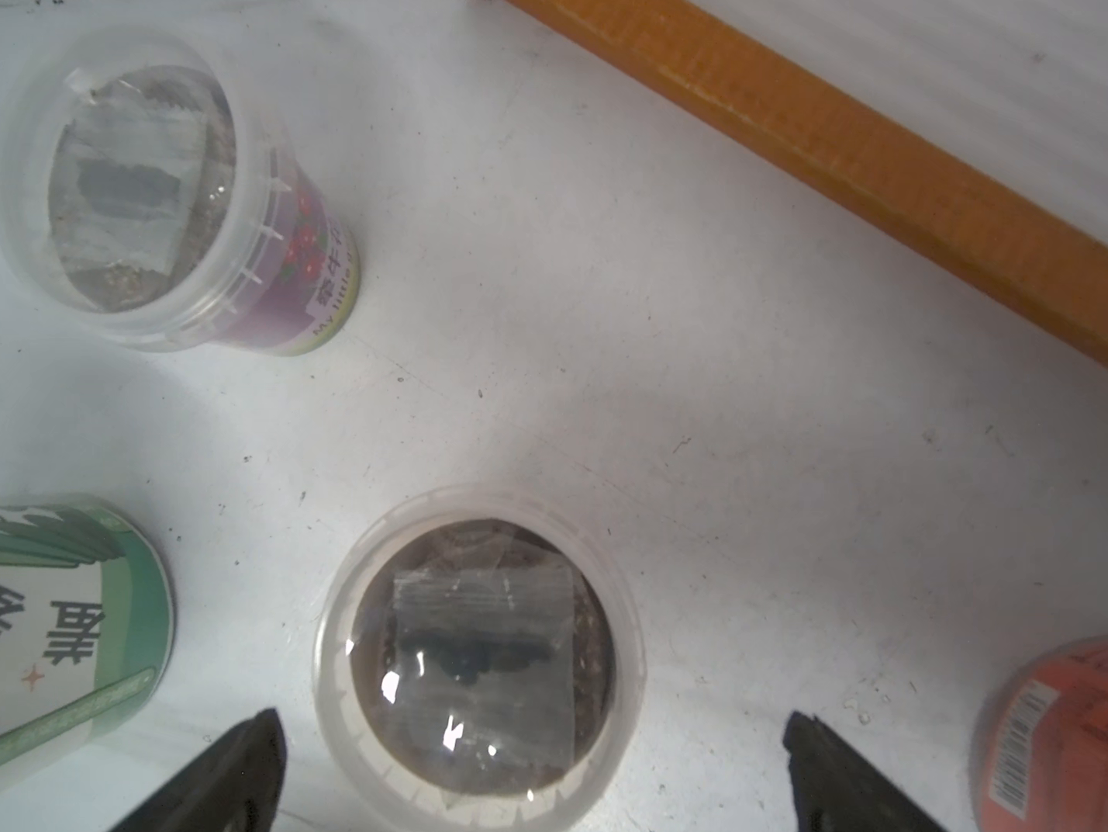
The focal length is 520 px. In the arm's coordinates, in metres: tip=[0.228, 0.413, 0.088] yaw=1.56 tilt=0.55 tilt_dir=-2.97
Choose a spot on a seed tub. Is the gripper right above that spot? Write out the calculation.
Seed tub: at (480, 671)
Going straight down, the gripper lands at: (538, 727)
Error right in the image: about -0.012 m
Error up in the image: about 0.010 m
Image right, in the arm's axes = (cos(yaw), sin(yaw)) = (cos(1.56), sin(1.56)) = (0.011, 1.000)
Image up, in the arm's axes = (-sin(yaw), cos(yaw)) = (-1.000, 0.011)
Move = error right * image right + error up * image up = -0.012 * (0.011, 1.000) + 0.010 * (-1.000, 0.011) = (-0.010, -0.012) m
Target = tip + move = (0.228, 0.413) + (-0.010, -0.012) = (0.218, 0.401) m
Distance to move = sqrt((-0.010)^2 + (-0.012)^2) = 0.016 m
Lined up (within 0.02 m)? 0.016 < 0.02, so yes
